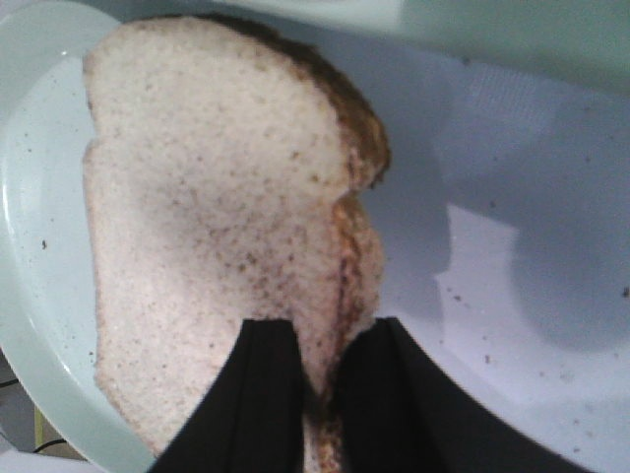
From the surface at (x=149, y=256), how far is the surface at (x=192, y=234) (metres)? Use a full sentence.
The distance from the surface at (x=149, y=256) to the surface at (x=192, y=234) is 0.023 m.
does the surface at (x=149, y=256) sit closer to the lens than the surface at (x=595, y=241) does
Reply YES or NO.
NO
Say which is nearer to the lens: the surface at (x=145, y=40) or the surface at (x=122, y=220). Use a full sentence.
Between the surface at (x=145, y=40) and the surface at (x=122, y=220), the one more in the foreground is the surface at (x=145, y=40).
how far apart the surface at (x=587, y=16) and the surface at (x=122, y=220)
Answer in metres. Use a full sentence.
Measured point to point, the surface at (x=587, y=16) and the surface at (x=122, y=220) are 0.127 m apart.
